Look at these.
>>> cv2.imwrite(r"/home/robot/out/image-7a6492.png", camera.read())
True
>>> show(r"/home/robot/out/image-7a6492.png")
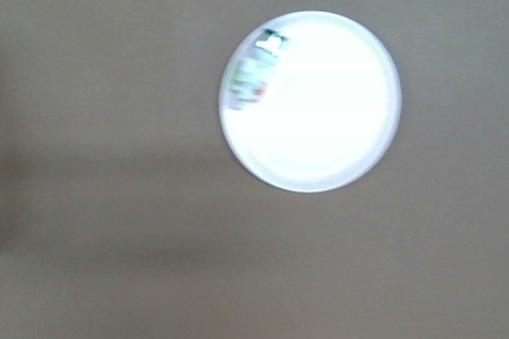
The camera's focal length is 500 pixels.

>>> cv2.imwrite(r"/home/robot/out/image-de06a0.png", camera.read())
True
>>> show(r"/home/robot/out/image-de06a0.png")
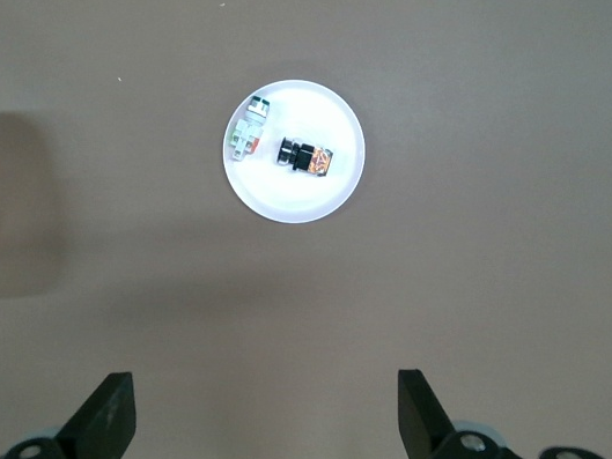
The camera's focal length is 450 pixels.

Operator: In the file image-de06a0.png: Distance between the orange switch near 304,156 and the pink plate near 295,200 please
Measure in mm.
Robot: It comes to 66 millimetres.
